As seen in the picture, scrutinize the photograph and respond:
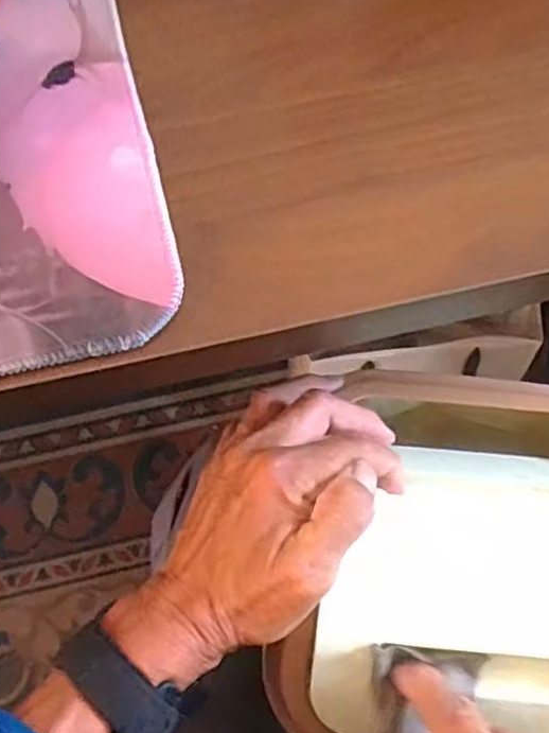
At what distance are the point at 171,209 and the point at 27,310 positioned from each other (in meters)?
0.076

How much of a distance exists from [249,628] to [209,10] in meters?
0.307

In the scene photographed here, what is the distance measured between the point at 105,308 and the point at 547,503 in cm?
24.7

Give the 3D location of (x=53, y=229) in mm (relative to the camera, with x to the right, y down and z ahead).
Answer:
(-95, -58, 301)

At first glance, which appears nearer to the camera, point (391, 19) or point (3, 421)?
point (391, 19)

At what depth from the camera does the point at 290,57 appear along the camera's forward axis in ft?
1.159

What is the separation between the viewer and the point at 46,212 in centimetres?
30.5

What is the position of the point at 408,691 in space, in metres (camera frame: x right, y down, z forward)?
(0.061, 0.149, 0.303)

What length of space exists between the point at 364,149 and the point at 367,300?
83 mm

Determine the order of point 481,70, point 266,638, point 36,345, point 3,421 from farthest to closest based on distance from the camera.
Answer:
point 3,421
point 481,70
point 266,638
point 36,345

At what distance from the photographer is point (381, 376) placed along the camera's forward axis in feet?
1.407

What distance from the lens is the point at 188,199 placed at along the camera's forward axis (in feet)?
1.014

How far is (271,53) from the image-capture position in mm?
354

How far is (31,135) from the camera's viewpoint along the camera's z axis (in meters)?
0.327

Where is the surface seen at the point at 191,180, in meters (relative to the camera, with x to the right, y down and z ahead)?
(-0.037, -0.082, 0.315)

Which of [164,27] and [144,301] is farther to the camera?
[164,27]

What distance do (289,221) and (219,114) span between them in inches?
2.80

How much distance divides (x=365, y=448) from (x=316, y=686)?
4.67 inches

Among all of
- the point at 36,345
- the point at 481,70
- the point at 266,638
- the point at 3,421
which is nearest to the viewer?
the point at 36,345

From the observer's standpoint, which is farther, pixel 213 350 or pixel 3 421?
pixel 3 421

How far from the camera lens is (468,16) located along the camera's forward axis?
0.364 metres

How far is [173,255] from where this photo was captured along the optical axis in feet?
0.962

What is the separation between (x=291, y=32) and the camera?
1.185ft
